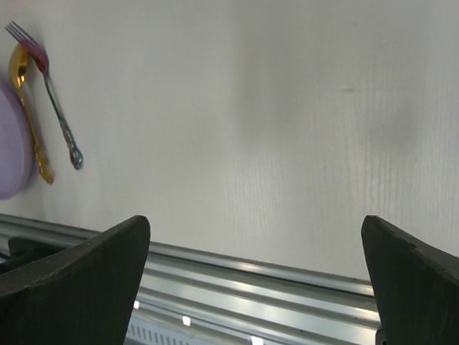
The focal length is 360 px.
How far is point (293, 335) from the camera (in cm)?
38.1
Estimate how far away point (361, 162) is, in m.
0.309
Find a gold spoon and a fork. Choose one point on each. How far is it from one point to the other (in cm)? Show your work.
Gold spoon: pixel (19, 59), depth ≈ 48.7 cm
Fork: pixel (29, 43), depth ≈ 47.5 cm
Offset in the image plane ≈ 2.8 cm
Depth offset = 48.7 − 47.5 = 1.2 cm
Total distance = √(offset in the image plane² + depth offset²) = √(2.8² + 1.2²) = 3.0 cm
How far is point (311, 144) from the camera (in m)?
0.327
